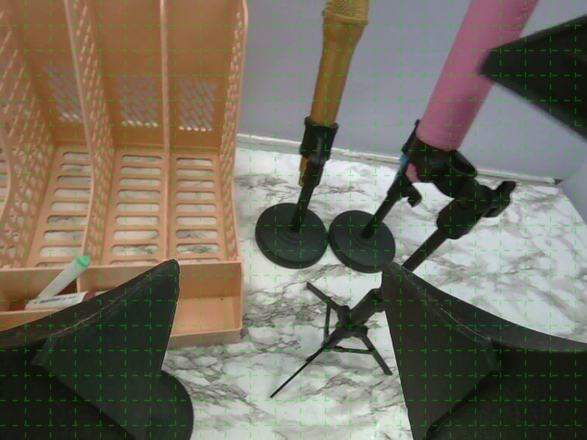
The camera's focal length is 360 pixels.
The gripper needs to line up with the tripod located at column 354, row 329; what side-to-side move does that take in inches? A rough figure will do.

It comes to 3 inches to the right.

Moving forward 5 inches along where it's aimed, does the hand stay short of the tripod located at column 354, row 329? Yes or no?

no

